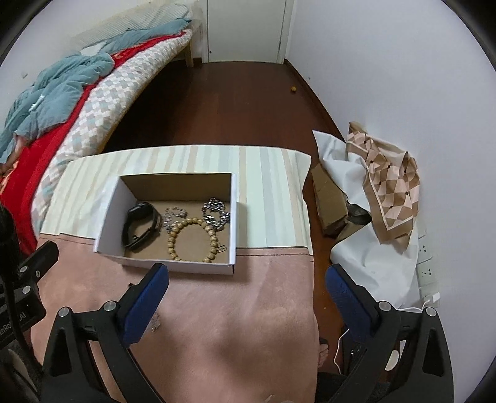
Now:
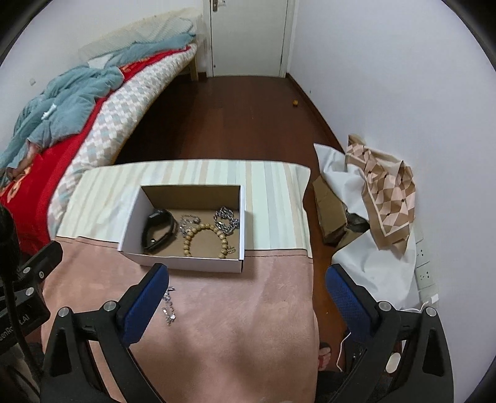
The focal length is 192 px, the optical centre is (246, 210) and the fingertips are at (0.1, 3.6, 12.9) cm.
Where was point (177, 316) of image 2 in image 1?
[162, 323]
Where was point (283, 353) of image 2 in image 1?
[281, 360]
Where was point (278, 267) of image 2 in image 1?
[276, 268]
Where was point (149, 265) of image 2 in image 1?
[132, 265]
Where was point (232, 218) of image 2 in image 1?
[223, 211]
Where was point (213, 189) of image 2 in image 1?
[201, 178]
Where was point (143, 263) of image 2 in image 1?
[126, 264]
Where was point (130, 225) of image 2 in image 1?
[108, 220]
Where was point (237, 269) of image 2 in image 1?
[228, 271]
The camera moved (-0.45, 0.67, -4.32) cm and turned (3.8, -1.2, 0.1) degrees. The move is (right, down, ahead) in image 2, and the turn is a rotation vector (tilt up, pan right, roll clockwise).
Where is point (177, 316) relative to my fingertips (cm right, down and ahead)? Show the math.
Same point in image 1: (162, 323)
Lens distortion: too large to triangulate
Depth by eye ≈ 24.7 cm
Right of the camera ≈ -10.6 cm
Down from the camera ≈ 16.2 cm
Offset = (right, down, depth) − fingertips = (-10.6, 16.2, 24.7) − (0.1, 3.6, 12.9) = (-10.7, 12.6, 11.8) cm
Between the fingers? no
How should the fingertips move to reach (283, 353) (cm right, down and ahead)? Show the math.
Same point in image 1: (281, 360)
Lens distortion: too large to triangulate
Depth by eye ≈ 22.3 cm
Right of the camera ≈ 5.5 cm
Down from the camera ≈ 21.4 cm
Offset = (right, down, depth) − fingertips = (5.5, 21.4, 22.3) − (0.1, 3.6, 12.9) = (5.4, 17.8, 9.4) cm
Between the fingers? no
